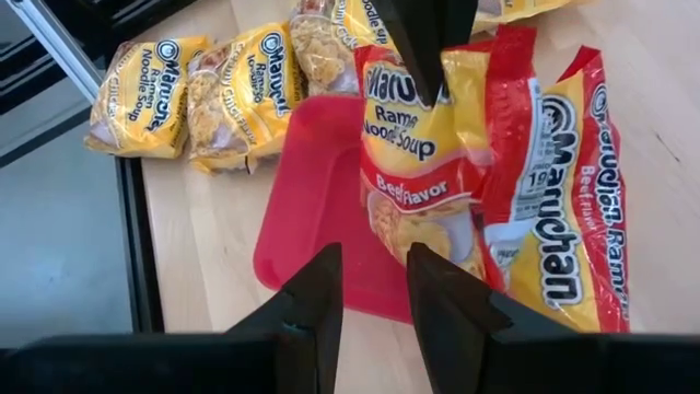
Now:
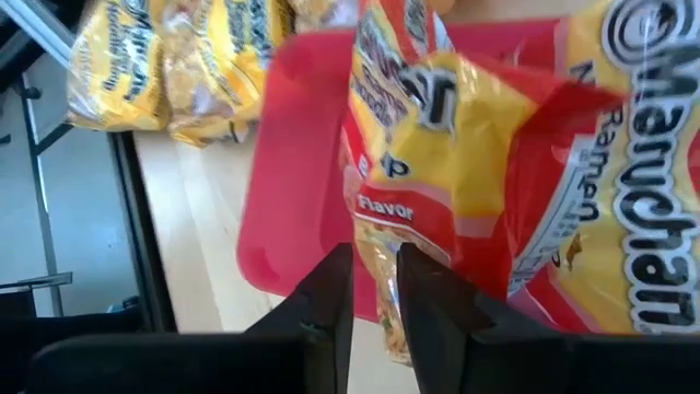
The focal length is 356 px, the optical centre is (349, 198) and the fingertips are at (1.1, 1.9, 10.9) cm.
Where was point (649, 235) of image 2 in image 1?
[552, 244]
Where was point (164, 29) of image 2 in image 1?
[191, 76]
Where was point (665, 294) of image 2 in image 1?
[561, 280]
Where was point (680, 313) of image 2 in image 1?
[569, 291]
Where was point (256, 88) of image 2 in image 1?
[270, 131]
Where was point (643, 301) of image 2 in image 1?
[549, 285]
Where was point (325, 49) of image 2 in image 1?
[334, 108]
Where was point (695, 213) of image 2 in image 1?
[576, 231]
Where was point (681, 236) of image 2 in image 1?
[569, 244]
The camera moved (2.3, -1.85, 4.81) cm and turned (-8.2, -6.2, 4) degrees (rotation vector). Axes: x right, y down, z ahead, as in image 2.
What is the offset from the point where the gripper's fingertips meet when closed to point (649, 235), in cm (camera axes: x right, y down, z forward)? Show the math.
In image 1: (552, 244)
Lens distortion: small
Corrected for the turn = (552, 244) rotated by (8.2, 6.2, -4) degrees = (606, 178)
Disparity in y = 178 − 235 = -57 px
Pixels from centre = 178 − 198 = -20 px
Depth = (focal length × move down − pixels from centre × move ahead) ÷ disparity = (356 × (-1.85) − (-20) × 4.81) ÷ (-57) = (-658.6 − (-96.2)) ÷ (-57) = -562.4 ÷ (-57) = 9.9 cm
Right of the camera = (x − centre x) × depth ÷ focal length = (649 − 349) × 9.9 ÷ 356 = 8.3 cm
Down from the camera = (y − centre y) × depth ÷ focal length = (235 − 198) × 9.9 ÷ 356 = 1.0 cm
Offset = (right, down, depth) − fingertips = (8.3, 1.0, 9.9) − (1.1, 1.9, 10.9) = (7.2, -0.9, -1.0) cm
Between the fingers? no
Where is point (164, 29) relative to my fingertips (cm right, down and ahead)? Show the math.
In image 1: (191, 76)
Lens distortion: small
Corrected for the turn = (191, 76) rotated by (8.2, 6.2, -4) degrees = (218, 33)
Disparity in x = 218 − 164 = 54 px
Pixels from centre = 218 − 349 = -131 px
Depth = (focal length × move right − pixels from centre × move ahead) ÷ disparity = (356 × 2.3 − (-131) × 4.81) ÷ 54 = (818.8 − (-630.11)) ÷ 54 = 1448.91 ÷ 54 = 26.8 cm
Right of the camera ≈ -14.0 cm
Down from the camera ≈ -12.9 cm
Offset = (right, down, depth) − fingertips = (-14.0, -12.9, 26.8) − (1.1, 1.9, 10.9) = (-15.1, -14.8, 15.9) cm
Between the fingers? no
